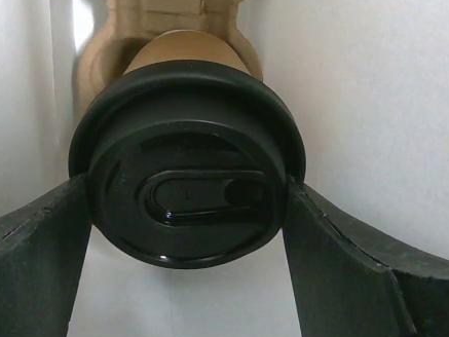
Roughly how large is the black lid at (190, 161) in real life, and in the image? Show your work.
Physical size ≈ 7.6 cm
Edge pixels: (93, 210), (289, 113)
Apparent size = √((289 − 93)² + (210 − 113)²) = 219 px
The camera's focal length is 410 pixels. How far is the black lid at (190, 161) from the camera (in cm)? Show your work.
Distance = focal length × physical size ÷ apparent size = 410 × 7.6 ÷ 219 = 14.2 cm
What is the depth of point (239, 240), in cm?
15.0
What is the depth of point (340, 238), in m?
0.087
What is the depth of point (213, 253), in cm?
15.4
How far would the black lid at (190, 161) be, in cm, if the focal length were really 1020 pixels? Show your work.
Distance = focal length × physical size ÷ apparent size = 1020 × 7.6 ÷ 219 = 35.4 cm
